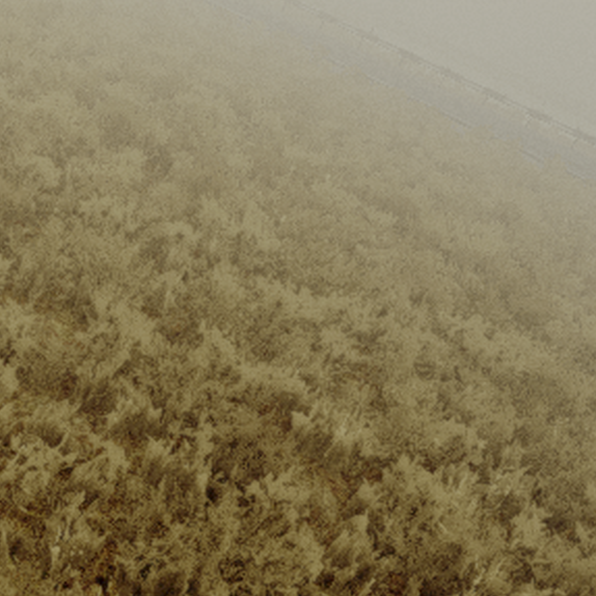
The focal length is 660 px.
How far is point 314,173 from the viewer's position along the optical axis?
1131cm

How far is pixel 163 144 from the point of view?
8.62m

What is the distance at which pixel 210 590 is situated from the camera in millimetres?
3590

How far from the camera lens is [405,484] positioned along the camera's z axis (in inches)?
200

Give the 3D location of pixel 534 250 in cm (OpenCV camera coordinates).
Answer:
(402, -94, 1275)

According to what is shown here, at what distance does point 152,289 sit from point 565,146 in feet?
90.9

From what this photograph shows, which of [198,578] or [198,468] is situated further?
[198,468]

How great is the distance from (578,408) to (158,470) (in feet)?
15.6

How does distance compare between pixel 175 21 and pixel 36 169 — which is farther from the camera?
pixel 175 21

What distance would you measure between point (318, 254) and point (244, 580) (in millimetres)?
4496

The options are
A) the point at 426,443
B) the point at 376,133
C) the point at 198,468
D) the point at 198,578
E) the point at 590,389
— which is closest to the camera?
the point at 198,578

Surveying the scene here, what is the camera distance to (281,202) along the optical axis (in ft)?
28.6

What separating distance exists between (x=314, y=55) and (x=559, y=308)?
14.5 metres

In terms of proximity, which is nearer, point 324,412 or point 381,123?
point 324,412

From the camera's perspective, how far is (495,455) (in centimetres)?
660

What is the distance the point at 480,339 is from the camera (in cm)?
740

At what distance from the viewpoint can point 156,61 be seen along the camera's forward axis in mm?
12547

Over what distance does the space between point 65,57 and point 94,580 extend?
9353mm

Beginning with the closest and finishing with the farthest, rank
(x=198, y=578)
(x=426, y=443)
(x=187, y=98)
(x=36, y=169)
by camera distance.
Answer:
1. (x=198, y=578)
2. (x=426, y=443)
3. (x=36, y=169)
4. (x=187, y=98)

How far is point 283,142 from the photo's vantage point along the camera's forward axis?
1104 centimetres

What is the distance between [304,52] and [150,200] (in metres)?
14.4

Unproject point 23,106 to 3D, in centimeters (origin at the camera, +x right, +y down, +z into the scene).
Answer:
(-322, -225, 718)
